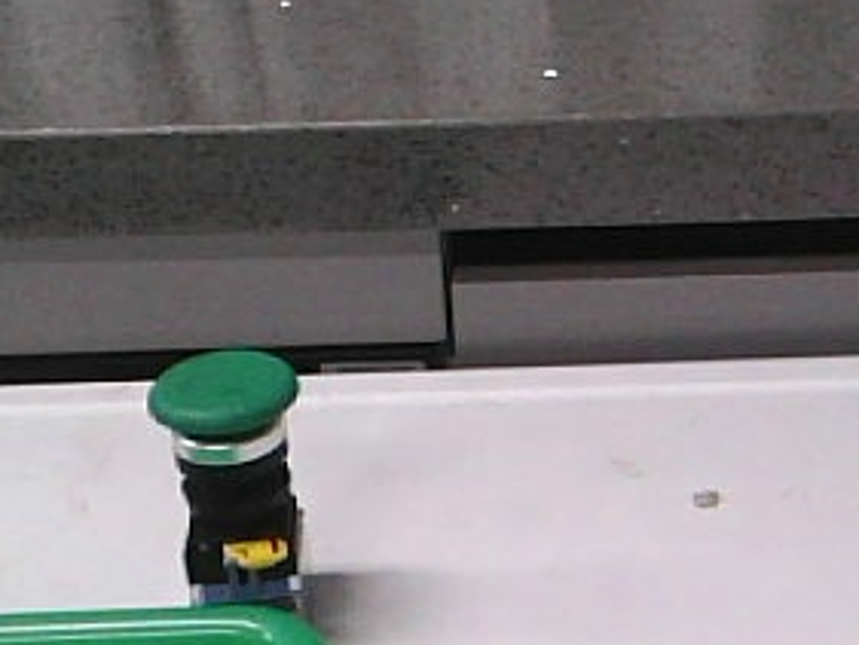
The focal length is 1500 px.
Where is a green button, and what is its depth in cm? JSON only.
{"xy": [221, 395], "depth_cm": 38.8}
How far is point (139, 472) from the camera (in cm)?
50.7
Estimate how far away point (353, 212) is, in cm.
52.3
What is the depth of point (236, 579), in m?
0.40
